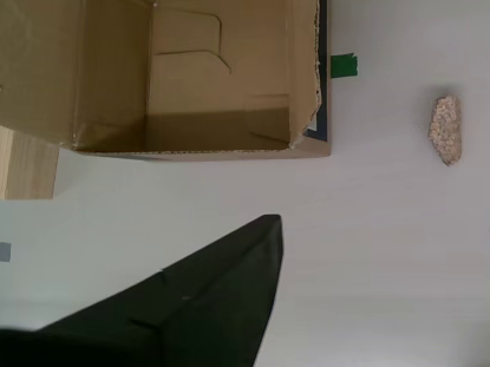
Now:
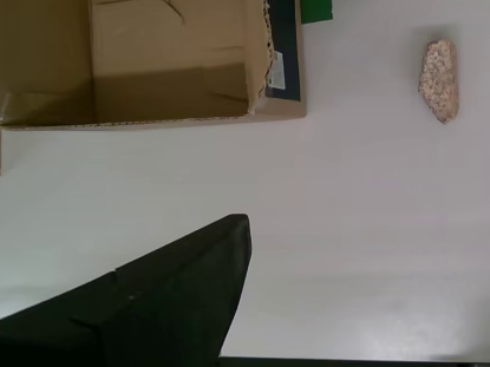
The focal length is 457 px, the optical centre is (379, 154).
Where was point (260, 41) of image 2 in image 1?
[309, 90]
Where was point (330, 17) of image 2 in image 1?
[355, 73]
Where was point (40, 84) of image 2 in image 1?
[107, 118]
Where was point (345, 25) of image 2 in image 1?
[367, 81]
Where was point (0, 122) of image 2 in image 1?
[75, 147]
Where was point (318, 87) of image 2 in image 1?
[341, 132]
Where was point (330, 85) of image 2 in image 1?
[352, 131]
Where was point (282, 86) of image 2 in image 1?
[315, 128]
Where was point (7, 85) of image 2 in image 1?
[83, 117]
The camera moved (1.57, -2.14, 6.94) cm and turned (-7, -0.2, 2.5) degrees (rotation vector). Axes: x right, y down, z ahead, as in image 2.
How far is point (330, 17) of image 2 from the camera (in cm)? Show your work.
Match in image 1: (355, 73)
Lens distortion: small
Corrected for the turn = (355, 73) rotated by (7, 0.2, -2.5) degrees = (351, 15)
Shift in x = 351 − 330 = 21 px
Pixels from centre = 351 − 379 = -28 px
Depth = (focal length × move right − pixels from centre × move ahead) / shift = (457 × 1.57 − (-28) × 6.94) / 21 = (717.49 − (-194.32)) / 21 = 911.81 / 21 = 43.4 cm
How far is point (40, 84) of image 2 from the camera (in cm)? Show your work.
Match in image 1: (107, 118)
Lens distortion: too large to triangulate
Depth by eye ≈ 41.3 cm
